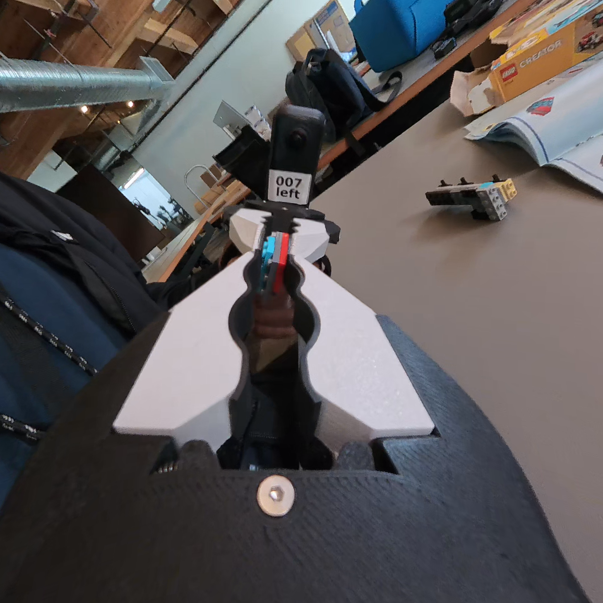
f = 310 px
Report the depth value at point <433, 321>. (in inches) 9.6in
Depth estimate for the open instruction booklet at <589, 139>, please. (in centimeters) 26.6cm
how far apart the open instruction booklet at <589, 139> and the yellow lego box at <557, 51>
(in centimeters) 18.0cm
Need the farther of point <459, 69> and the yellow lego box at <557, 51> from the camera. Point <459, 69>
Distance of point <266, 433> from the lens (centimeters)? 29.3cm
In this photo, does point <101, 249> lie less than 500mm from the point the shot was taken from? Yes
